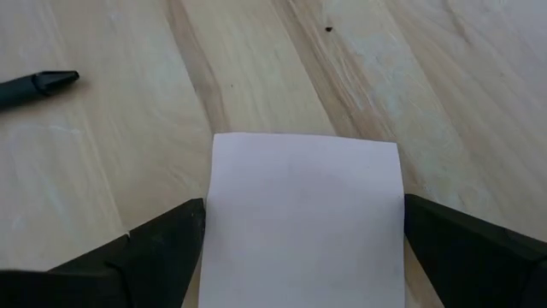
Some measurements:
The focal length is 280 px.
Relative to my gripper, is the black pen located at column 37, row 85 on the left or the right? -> Left.
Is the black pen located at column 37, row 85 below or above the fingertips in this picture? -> Above.
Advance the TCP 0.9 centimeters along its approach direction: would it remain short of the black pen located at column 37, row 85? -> yes
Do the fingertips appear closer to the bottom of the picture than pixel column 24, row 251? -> No.
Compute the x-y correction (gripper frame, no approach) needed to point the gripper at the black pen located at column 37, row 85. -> Left by 10.9 centimeters and up by 4.4 centimeters.
